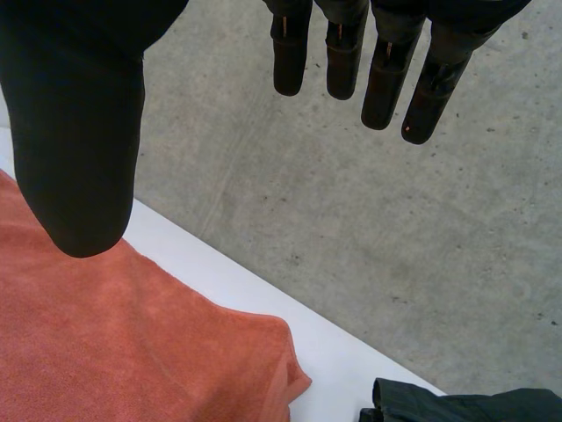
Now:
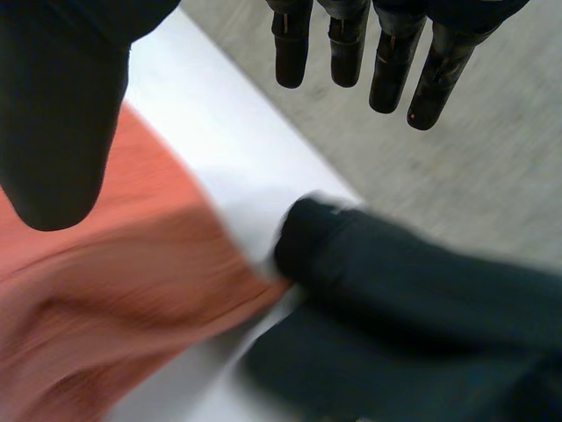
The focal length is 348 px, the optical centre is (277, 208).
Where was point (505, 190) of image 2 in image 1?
[474, 302]
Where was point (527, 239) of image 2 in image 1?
[510, 338]
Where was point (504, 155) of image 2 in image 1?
[460, 274]
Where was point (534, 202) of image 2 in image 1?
[500, 306]
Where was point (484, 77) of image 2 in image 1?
[421, 221]
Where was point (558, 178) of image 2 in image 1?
[509, 283]
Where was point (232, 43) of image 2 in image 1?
[213, 235]
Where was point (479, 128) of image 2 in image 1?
[433, 259]
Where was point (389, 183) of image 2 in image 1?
[379, 319]
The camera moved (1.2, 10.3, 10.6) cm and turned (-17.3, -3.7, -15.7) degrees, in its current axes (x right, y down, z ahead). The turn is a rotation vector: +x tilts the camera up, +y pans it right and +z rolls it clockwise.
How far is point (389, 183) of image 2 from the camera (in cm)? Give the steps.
In image 1: (379, 319)
Lens distortion: small
With the camera's turn undone = (379, 319) rotated by (17.3, 3.7, 15.7) degrees = (378, 238)
Parallax in y = 238 − 183 = 55 px
Pixels from centre = 238 − 208 = 30 px
Depth = (focal length × move down − pixels from centre × move ahead) / parallax = (348 × 10.3 − 30 × 10.6) / 55 = (3584.4 − 318) / 55 = 3266.4 / 55 = 59.4 cm
